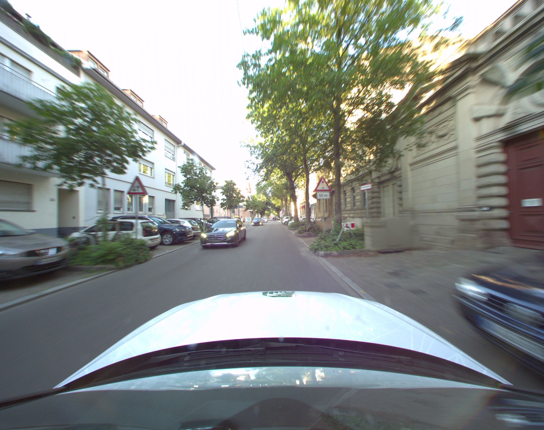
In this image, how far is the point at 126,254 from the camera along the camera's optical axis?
6.83 m

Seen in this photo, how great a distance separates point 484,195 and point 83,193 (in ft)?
66.6

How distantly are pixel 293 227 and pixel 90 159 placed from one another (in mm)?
17713

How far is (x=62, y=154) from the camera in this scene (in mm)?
6493

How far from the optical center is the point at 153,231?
31.5ft

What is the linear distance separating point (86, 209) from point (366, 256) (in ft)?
52.7

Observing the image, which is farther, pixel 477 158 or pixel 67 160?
pixel 477 158

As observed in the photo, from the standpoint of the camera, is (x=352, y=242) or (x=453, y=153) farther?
(x=453, y=153)

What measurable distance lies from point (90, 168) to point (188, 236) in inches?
239

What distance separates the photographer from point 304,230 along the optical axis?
628 inches

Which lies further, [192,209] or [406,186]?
[192,209]

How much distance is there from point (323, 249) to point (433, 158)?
7777 mm

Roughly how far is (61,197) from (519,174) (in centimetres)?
2184

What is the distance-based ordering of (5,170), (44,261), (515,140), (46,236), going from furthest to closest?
(5,170)
(515,140)
(46,236)
(44,261)

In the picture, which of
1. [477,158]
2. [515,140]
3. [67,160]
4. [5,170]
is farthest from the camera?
[5,170]

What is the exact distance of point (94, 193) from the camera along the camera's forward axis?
1324 centimetres

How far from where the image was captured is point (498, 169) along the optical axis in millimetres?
7387

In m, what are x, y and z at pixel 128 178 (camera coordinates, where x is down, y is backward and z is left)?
(-2.80, -16.43, 11.86)

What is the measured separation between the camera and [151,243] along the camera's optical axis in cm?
932

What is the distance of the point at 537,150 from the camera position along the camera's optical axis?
650 cm

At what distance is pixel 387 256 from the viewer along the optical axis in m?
6.77

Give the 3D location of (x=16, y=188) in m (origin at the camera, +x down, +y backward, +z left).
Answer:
(-1.16, -9.30, 11.84)

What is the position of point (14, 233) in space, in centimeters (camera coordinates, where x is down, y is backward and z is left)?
(50, -522, 670)
